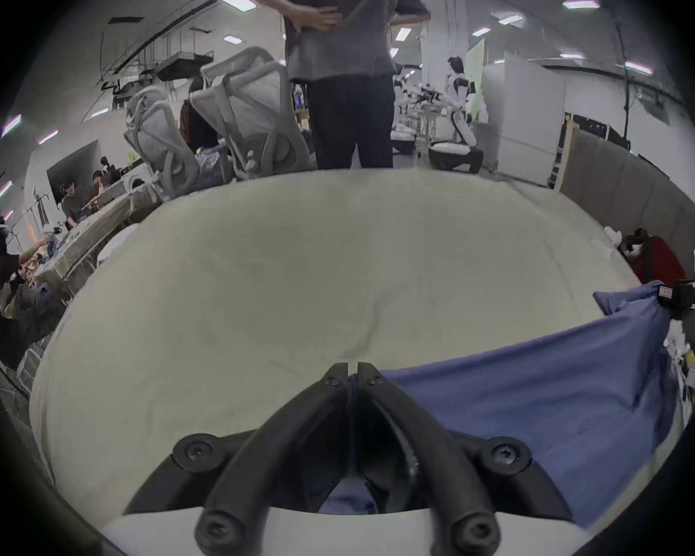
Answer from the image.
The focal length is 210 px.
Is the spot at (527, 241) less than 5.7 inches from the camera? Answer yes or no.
No

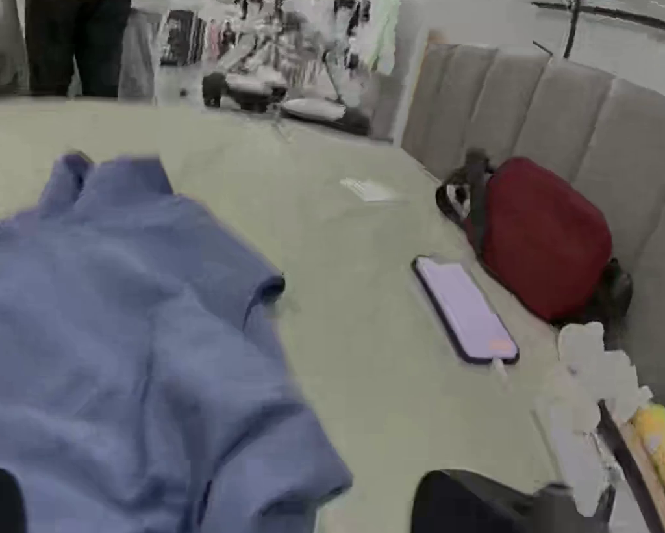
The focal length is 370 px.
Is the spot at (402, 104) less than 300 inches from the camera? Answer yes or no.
Yes

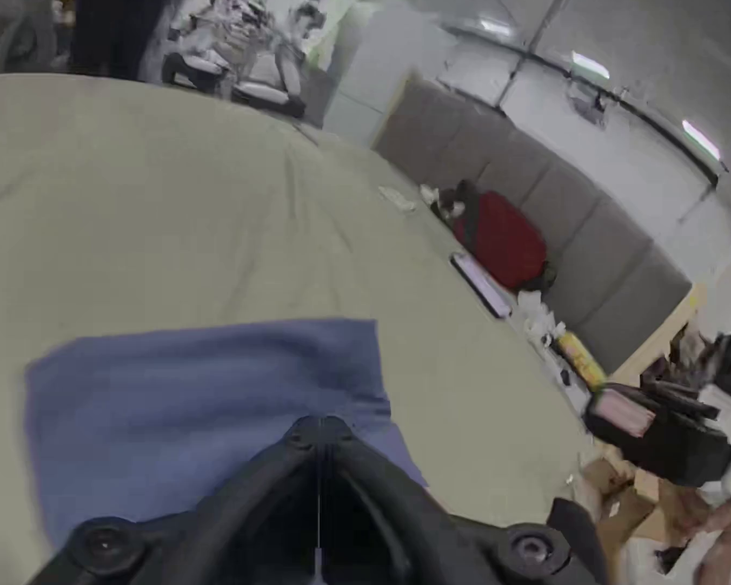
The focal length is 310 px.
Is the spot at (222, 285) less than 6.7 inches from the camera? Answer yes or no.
No

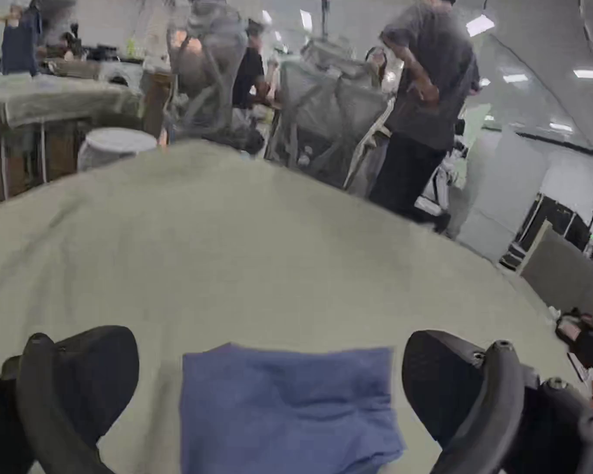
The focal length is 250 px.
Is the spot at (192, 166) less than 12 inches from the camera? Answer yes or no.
No

